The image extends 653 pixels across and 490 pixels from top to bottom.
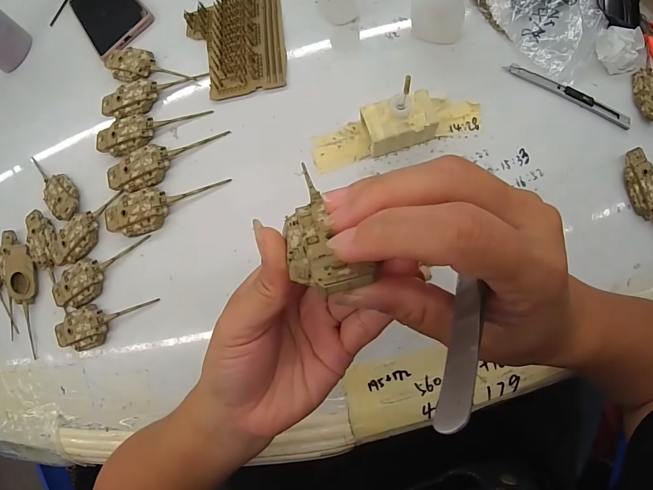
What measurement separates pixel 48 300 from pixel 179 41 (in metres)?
0.298

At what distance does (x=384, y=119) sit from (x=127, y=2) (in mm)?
342

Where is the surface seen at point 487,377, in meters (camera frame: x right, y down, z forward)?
(0.120, 0.101, 0.266)

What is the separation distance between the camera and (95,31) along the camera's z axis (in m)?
0.352

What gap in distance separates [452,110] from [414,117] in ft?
0.175

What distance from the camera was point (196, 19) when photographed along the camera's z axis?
331 millimetres

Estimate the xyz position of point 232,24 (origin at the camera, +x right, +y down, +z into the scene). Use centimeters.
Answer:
(-8.9, -20.8, 32.4)

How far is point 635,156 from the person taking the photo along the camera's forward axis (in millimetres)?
254

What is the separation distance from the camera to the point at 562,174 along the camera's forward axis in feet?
0.908

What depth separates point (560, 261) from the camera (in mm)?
112

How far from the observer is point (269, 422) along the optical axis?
179 millimetres

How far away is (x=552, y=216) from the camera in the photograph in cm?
12.6

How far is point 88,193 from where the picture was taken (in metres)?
0.332

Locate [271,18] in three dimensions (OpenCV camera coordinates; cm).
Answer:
(-5.1, -21.5, 32.9)

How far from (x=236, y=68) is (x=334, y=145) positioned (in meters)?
0.116

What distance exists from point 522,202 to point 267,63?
27.2 cm

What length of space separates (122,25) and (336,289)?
0.403m

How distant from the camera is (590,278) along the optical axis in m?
0.266
